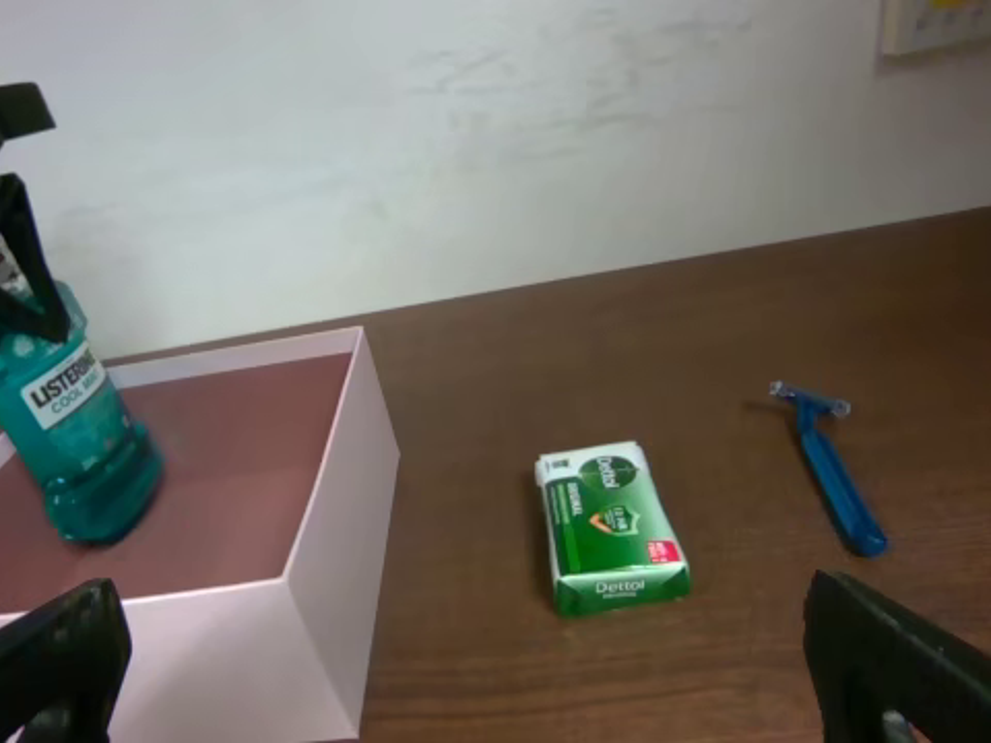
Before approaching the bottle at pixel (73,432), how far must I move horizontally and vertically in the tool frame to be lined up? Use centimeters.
left: 20 cm, down: 10 cm
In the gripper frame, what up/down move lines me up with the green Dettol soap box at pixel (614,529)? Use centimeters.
down: 12 cm
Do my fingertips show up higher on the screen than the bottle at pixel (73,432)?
no
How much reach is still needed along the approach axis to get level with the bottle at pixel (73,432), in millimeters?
227 mm
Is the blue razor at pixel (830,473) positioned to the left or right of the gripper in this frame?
right
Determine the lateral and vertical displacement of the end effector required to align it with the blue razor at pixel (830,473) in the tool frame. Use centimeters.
right: 19 cm, down: 11 cm
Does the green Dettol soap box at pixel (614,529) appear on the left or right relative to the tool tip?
right
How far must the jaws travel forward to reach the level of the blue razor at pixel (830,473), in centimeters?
21 cm
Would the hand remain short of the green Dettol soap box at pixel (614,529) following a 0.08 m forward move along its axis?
yes
